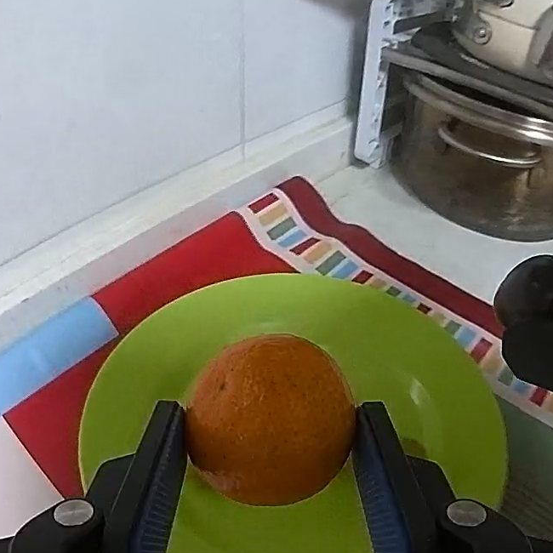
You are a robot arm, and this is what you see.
- how wide is the large orange at (272,405), more than 0.7in? (yes/no)
- Yes.
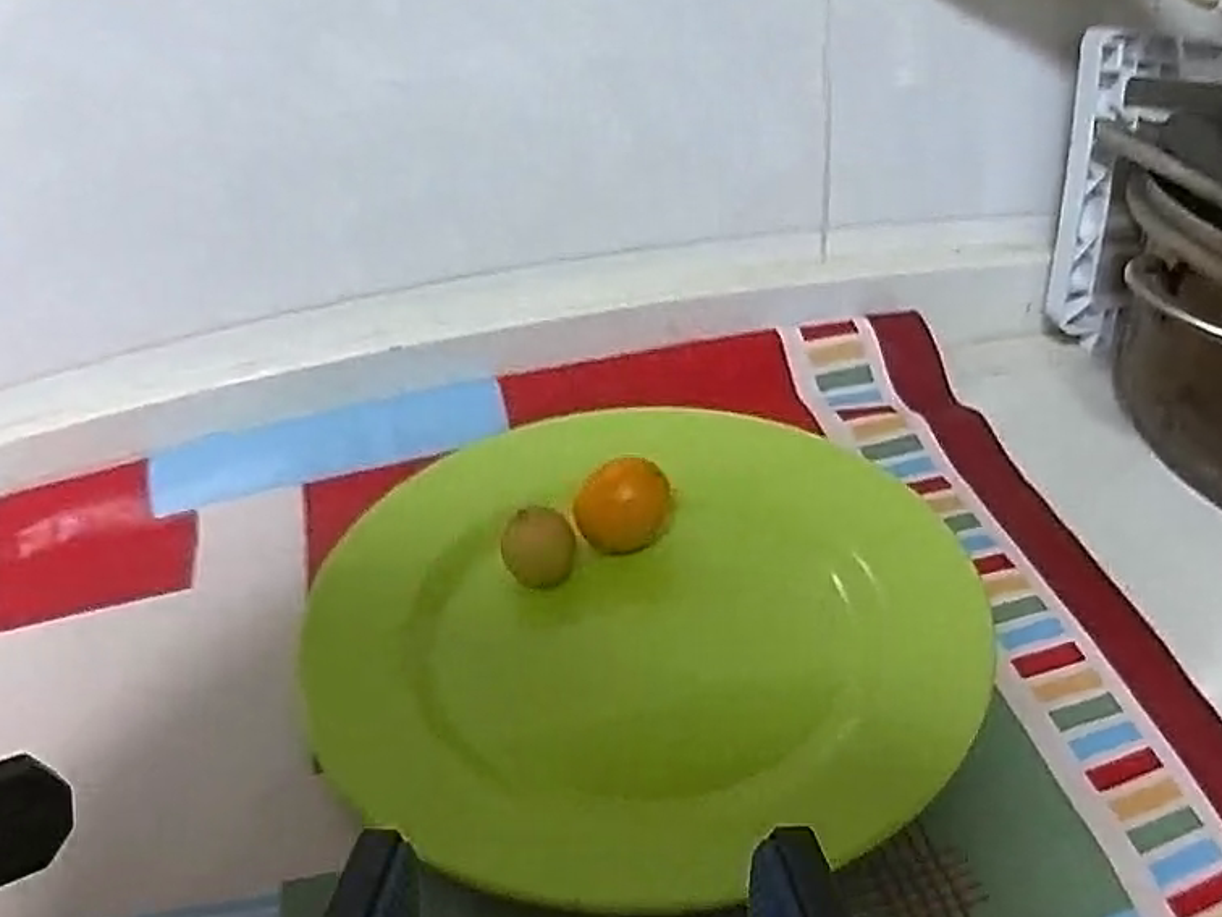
- how wide is the plate, more than 6.1in? (yes/no)
- Yes.
